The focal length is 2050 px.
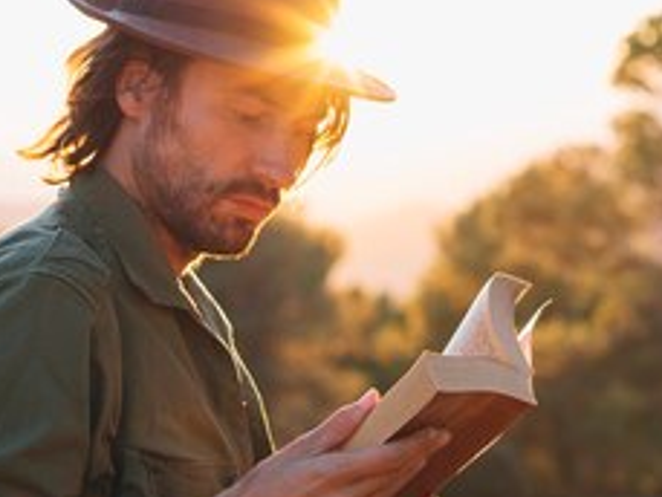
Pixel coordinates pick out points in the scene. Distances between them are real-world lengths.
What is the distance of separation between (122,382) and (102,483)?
0.35 ft

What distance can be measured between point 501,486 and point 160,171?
41.9 metres

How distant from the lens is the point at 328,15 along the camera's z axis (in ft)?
8.06

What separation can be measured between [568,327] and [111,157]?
123 feet

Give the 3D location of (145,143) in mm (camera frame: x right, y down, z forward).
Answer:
(-209, -120, 2320)

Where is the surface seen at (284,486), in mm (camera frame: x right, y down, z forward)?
(-45, 233, 1994)

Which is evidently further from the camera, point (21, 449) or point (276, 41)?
point (276, 41)

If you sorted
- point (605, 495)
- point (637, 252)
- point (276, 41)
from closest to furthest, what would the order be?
point (276, 41)
point (637, 252)
point (605, 495)

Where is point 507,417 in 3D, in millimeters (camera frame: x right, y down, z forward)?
(181, 174, 2126)

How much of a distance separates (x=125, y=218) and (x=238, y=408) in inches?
10.8

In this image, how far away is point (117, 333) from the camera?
2.10 meters

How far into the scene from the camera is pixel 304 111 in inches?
91.4

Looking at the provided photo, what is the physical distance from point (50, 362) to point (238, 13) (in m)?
0.54

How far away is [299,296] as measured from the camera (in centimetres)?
4306

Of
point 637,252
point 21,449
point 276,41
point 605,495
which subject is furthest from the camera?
point 605,495

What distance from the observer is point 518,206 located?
105 feet

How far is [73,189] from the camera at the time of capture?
90.6 inches

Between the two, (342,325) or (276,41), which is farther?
(342,325)

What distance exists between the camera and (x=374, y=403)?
2.17 metres

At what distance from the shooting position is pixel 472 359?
202cm

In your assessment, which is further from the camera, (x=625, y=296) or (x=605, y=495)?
(x=605, y=495)

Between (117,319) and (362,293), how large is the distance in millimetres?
59522

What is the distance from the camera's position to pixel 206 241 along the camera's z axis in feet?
7.45
